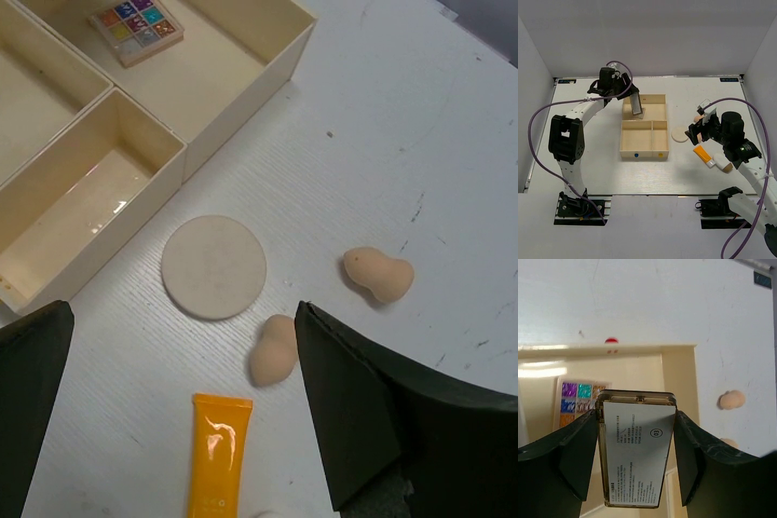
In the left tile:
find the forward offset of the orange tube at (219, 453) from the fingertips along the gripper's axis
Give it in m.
About 0.008 m
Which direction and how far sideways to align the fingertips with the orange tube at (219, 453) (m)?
0.020 m right
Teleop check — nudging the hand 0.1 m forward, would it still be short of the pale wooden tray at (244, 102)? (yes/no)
Yes
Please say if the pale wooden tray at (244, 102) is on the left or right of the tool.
Right
